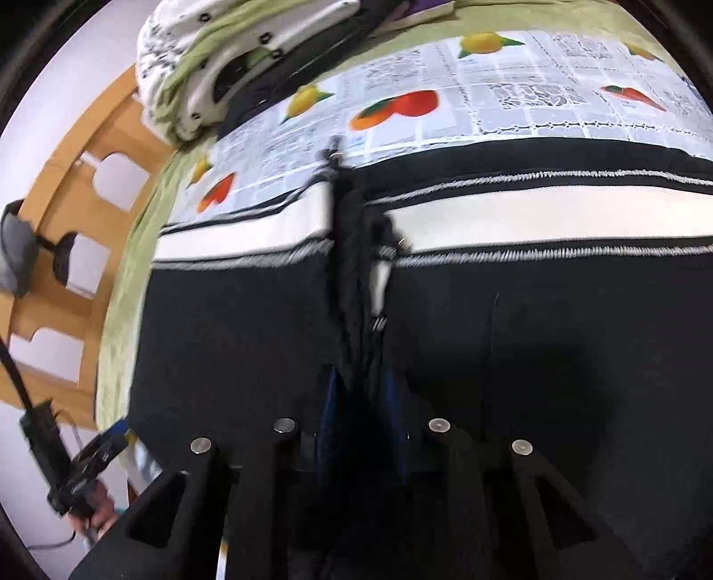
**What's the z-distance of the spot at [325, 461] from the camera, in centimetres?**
6.7 cm

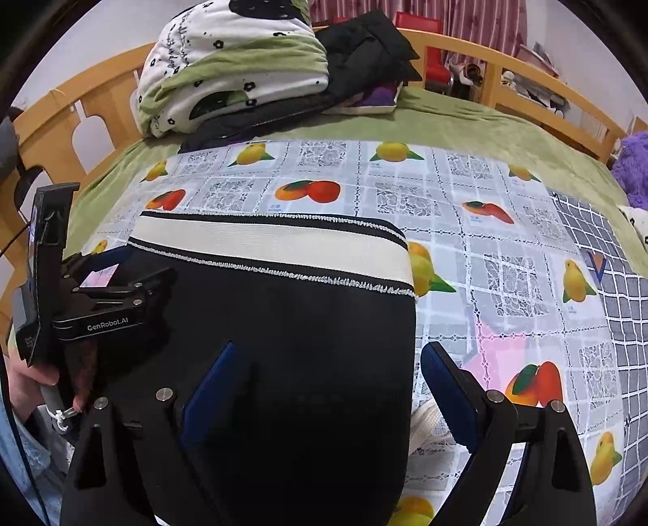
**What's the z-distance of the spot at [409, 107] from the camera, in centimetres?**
54.2 cm

